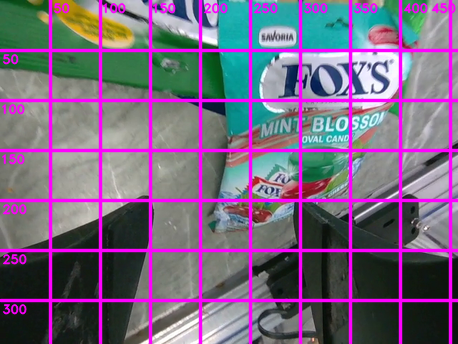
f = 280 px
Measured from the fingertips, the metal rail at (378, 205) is 238 mm away.
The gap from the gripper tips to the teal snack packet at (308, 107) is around 76 mm.
